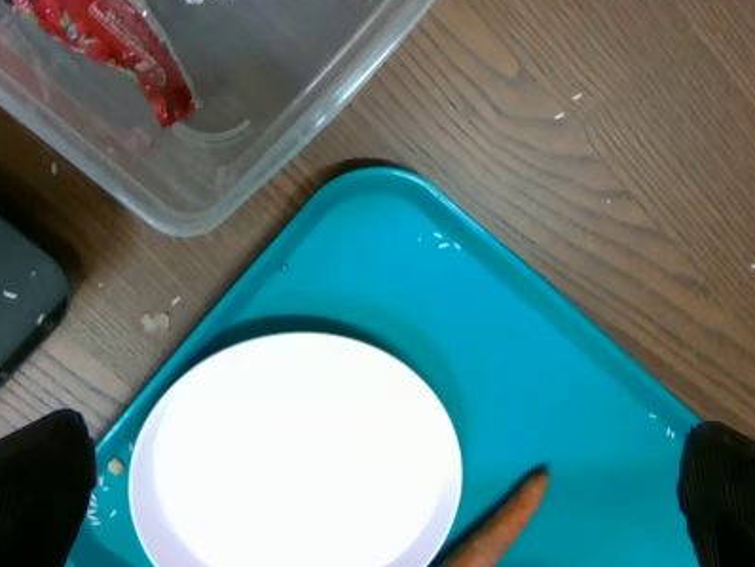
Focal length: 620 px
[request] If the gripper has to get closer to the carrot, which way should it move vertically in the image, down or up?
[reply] Down
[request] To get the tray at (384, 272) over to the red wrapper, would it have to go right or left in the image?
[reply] Left
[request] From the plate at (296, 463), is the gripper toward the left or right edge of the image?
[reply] Right
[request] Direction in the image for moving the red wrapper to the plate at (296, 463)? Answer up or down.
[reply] Down
